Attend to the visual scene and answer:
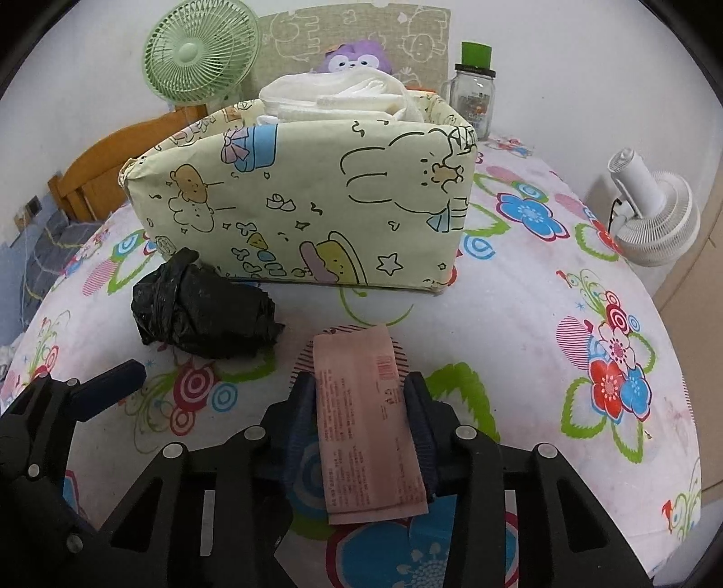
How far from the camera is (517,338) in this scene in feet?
0.459

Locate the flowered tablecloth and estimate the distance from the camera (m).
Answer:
[542, 316], 0.149 m

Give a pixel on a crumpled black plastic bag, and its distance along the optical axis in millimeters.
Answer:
(201,310), 125 millimeters

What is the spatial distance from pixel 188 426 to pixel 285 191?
0.411 ft

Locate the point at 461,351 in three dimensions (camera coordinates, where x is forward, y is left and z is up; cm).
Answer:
(13.7, -5.3, -2.1)

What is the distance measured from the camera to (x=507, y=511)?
85mm

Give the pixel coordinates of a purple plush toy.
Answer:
(357, 54)

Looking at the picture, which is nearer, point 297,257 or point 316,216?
point 316,216

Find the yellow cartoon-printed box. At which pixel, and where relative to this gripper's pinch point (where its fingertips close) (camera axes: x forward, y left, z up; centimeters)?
(316, 199), offset (-1.1, 2.1, 8.7)

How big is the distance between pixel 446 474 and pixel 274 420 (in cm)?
5.7

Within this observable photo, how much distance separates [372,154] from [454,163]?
0.033 metres

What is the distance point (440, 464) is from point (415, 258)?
0.101 m

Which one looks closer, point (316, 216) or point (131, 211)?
point (316, 216)

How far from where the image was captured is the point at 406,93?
9.7 centimetres

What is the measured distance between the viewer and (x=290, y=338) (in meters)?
0.147

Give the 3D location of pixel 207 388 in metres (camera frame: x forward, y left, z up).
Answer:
(0.128, 0.081, -0.041)

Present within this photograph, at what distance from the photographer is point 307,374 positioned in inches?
4.50

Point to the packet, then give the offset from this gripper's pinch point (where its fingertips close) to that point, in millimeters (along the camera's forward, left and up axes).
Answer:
[368,416], offset (-19, -3, -8)

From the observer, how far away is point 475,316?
151mm

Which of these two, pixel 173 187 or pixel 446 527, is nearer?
pixel 446 527

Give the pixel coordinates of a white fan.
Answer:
(650, 212)

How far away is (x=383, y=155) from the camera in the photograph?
99 mm

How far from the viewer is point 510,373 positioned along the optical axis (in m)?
0.127
